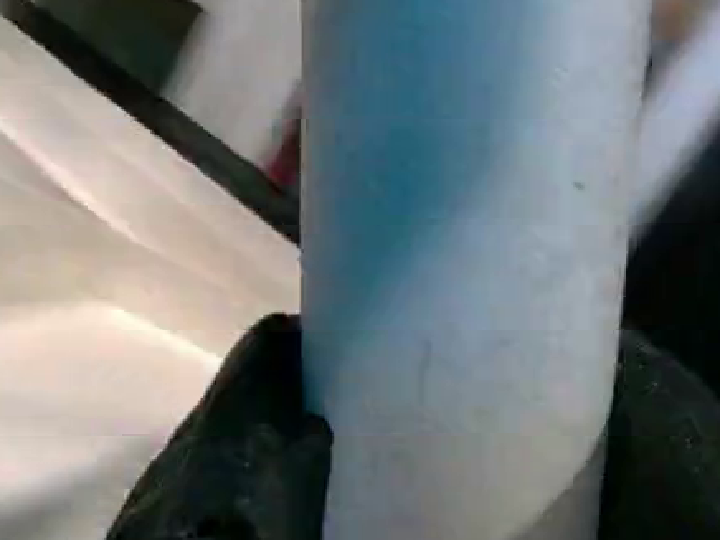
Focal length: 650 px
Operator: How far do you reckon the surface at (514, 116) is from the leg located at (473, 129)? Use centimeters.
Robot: 0.5 cm
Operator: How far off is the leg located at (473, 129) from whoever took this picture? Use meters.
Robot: 0.073 m
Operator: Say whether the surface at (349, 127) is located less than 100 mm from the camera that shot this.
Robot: yes
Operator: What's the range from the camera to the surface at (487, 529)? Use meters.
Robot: 0.078 m
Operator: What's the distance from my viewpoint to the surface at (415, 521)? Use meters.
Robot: 0.078 m
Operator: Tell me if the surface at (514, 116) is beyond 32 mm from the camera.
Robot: yes
